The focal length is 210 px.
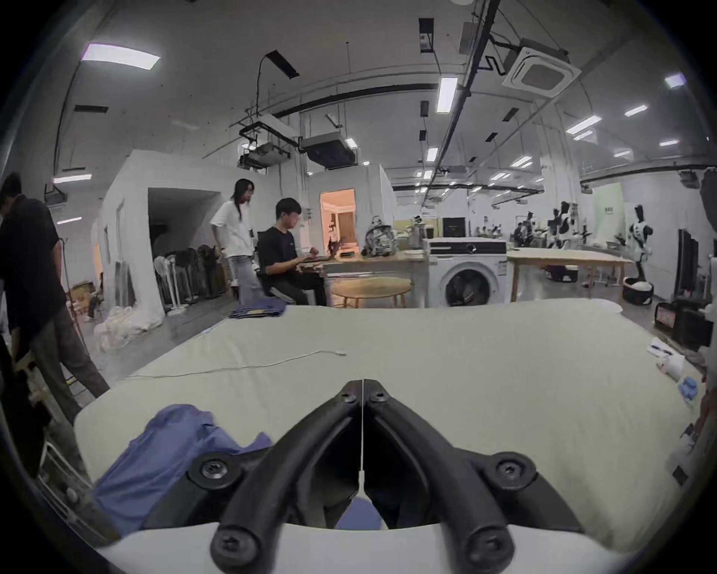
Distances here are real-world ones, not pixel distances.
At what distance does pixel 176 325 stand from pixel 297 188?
4899mm

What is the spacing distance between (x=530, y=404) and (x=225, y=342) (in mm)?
954

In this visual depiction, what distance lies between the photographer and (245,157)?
14.910 ft

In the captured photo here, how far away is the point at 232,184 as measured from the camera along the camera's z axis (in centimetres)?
434.9

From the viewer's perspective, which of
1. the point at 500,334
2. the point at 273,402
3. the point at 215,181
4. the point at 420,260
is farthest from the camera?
the point at 215,181

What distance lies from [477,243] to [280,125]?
4.308m

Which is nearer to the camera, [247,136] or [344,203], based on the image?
[247,136]

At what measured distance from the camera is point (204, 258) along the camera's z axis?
383.2cm

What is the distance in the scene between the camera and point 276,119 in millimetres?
3052

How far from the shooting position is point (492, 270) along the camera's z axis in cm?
131.4

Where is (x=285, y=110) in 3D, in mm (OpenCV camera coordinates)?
(-1471, -3536, 3127)

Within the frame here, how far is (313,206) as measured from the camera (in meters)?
6.426

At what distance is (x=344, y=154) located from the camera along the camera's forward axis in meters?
5.010

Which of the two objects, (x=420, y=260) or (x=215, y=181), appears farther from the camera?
(x=215, y=181)

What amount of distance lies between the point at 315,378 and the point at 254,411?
181 millimetres

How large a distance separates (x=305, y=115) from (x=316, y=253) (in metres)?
6.007

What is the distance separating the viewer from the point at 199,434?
0.287 meters

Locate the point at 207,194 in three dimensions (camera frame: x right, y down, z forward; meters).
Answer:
(-3.533, -2.174, 3.851)

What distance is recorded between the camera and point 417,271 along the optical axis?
1665mm

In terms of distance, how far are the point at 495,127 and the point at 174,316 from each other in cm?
1102.6

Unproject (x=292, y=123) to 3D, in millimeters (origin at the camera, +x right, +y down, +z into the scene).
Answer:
(-1899, -4744, 4778)

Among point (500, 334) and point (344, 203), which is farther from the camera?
point (344, 203)

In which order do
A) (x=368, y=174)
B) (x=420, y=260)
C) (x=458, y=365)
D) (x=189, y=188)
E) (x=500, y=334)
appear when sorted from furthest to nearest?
(x=368, y=174) → (x=189, y=188) → (x=420, y=260) → (x=500, y=334) → (x=458, y=365)
